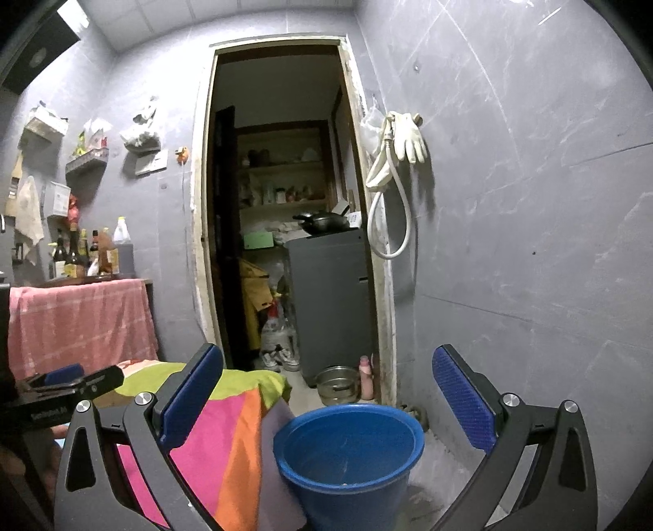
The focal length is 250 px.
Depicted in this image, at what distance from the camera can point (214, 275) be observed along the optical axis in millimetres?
999

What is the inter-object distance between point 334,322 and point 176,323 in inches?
31.80

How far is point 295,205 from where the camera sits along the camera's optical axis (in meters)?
2.21

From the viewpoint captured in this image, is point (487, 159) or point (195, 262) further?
point (195, 262)

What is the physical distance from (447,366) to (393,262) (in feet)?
3.02

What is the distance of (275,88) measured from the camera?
5.059 ft

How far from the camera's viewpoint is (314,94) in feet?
5.64

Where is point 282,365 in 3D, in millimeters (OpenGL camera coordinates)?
(-290, -658, -1671)

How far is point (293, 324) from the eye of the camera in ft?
5.01

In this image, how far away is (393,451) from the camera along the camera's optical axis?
42.5cm

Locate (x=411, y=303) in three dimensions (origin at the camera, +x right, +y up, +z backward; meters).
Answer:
(0.362, -0.128, -0.989)

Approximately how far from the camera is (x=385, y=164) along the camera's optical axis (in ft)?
2.73

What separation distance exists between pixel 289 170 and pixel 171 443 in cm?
237.9

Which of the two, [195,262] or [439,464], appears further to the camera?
[195,262]

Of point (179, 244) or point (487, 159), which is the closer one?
point (487, 159)

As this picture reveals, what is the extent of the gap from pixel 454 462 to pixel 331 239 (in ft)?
3.94

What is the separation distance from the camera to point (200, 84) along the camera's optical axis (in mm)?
846
